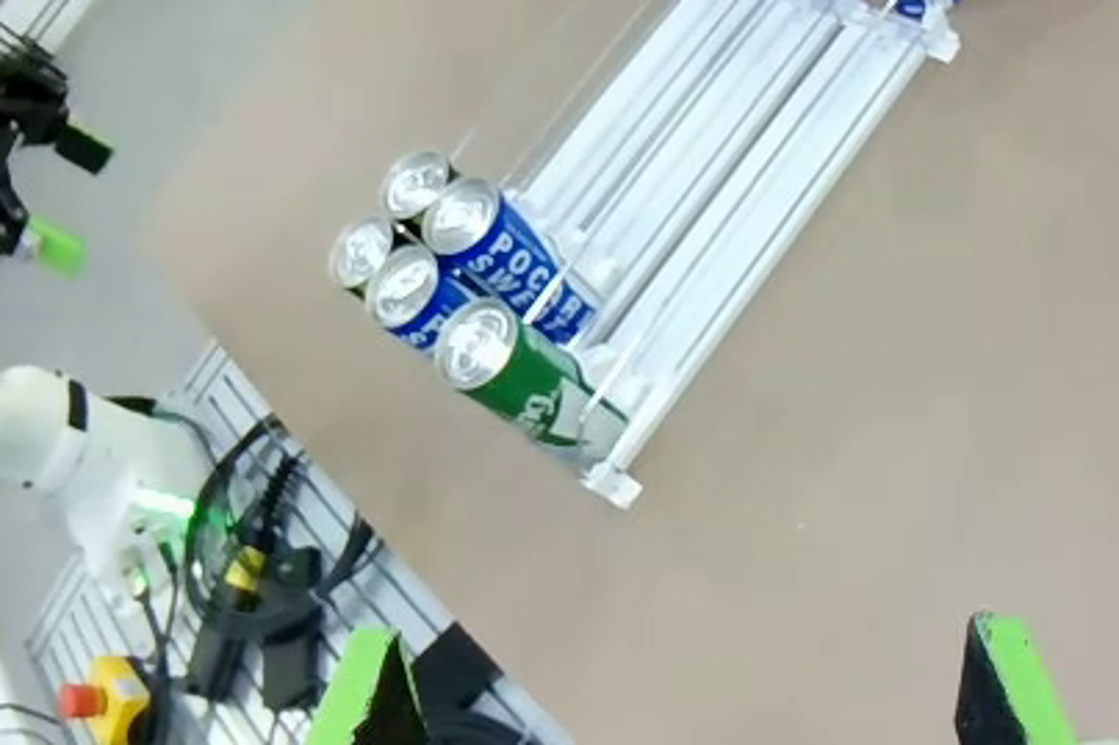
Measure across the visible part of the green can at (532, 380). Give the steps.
Real size ≈ 4.6 cm
Edge pixels: (505, 416), (558, 349)
Size in the image = sqrt((558 - 505)^2 + (416 - 349)^2) = 85 px
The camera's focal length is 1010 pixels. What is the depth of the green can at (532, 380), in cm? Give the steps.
Depth = focal length * real size / size in the image = 1010 * 4.6 / 85 = 54.7 cm
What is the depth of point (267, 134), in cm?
93.6
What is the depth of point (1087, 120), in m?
0.591
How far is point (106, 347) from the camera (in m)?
2.462
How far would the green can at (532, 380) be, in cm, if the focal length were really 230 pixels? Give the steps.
Depth = focal length * real size / size in the image = 230 * 4.6 / 85 = 12.4 cm
